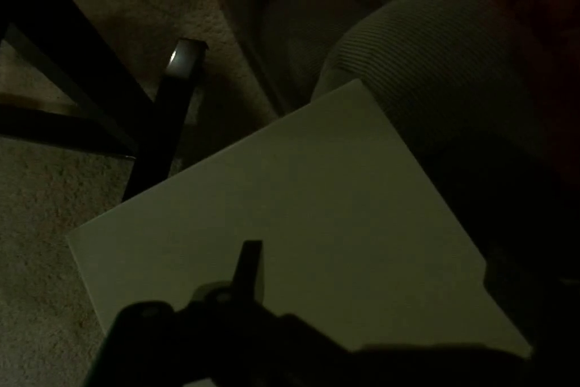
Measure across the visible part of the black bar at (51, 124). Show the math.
Actual size: about 7.9 cm
Endpoints: (48, 144), (54, 113)
Size in pixels = sqrt((54 - 48)^2 + (144 - 113)^2) = 32 px
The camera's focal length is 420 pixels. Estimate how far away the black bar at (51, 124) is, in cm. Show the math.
Depth = focal length * actual size / size in pixels = 420 * 7.9 / 32 = 103.7 cm
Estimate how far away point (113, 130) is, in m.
0.84
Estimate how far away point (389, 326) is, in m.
0.28
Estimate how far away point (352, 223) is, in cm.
30.1
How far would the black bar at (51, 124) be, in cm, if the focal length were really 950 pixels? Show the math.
Depth = focal length * actual size / size in pixels = 950 * 7.9 / 32 = 234.5 cm
